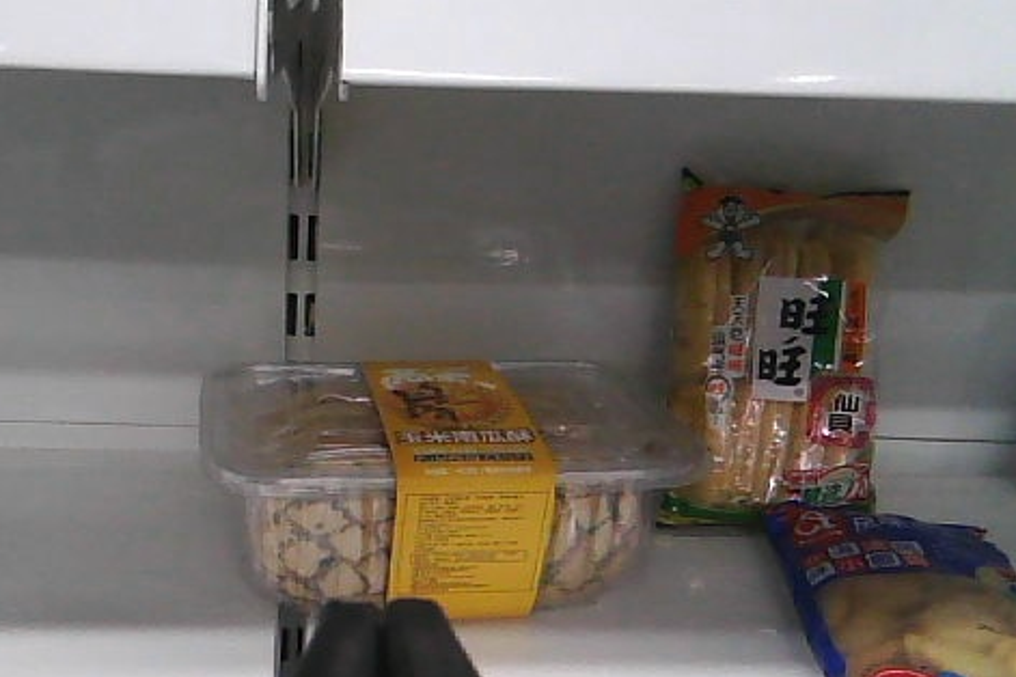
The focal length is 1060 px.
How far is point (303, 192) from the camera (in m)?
0.626
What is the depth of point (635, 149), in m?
0.623
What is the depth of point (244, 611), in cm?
52.2
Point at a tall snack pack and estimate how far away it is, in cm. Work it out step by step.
Location: (775, 387)
Edges: (778, 502), (793, 192)
Apparent size = sqrt((793 - 778)^2 + (502 - 192)^2) = 310 px
True size ≈ 17.6 cm
Depth = focal length * true size / apparent size = 1060 * 17.6 / 310 = 60.2 cm
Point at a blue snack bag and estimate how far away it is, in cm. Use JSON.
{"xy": [943, 660], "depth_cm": 44.1}
